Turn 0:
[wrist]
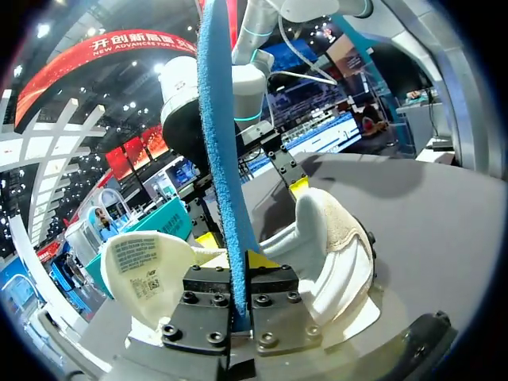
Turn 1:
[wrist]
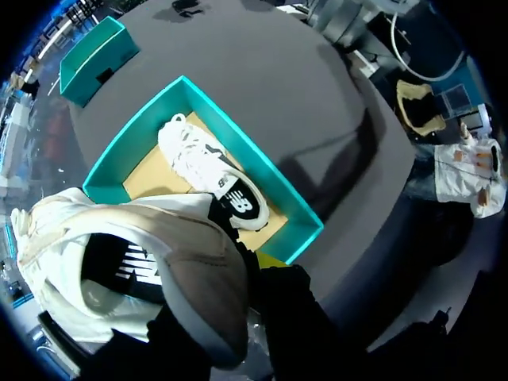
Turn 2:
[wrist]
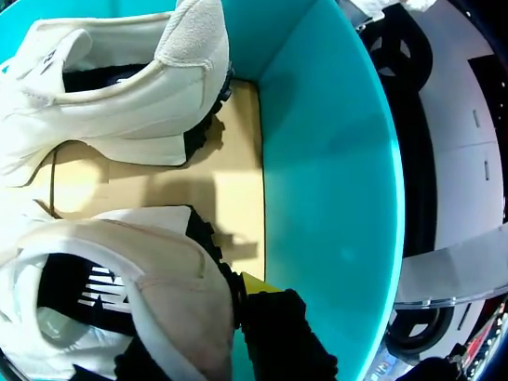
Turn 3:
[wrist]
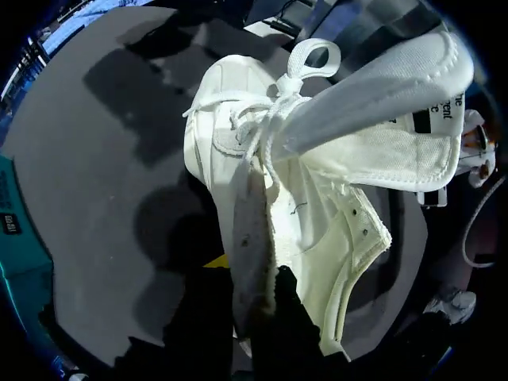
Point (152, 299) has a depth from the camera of 0.164 m.
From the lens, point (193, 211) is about 0.193 m away.
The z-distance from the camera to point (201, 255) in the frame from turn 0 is 0.123 m.
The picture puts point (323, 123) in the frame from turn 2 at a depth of 0.112 m.
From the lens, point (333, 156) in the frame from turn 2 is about 0.106 m away.
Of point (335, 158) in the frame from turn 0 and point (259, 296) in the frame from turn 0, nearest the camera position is point (259, 296) in the frame from turn 0.
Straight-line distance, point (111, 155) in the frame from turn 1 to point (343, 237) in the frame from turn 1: 0.600 m.
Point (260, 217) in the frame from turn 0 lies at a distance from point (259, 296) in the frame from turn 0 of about 0.346 m.
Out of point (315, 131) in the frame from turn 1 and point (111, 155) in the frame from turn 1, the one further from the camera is point (315, 131) in the frame from turn 1.
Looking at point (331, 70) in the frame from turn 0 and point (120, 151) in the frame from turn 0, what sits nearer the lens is point (331, 70) in the frame from turn 0.
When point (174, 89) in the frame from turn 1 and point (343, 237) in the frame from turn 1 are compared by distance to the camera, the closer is point (174, 89) in the frame from turn 1.
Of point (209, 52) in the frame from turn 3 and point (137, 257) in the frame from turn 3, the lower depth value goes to point (137, 257) in the frame from turn 3.
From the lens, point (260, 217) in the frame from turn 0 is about 0.409 m away.
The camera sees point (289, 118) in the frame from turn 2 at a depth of 0.146 m.
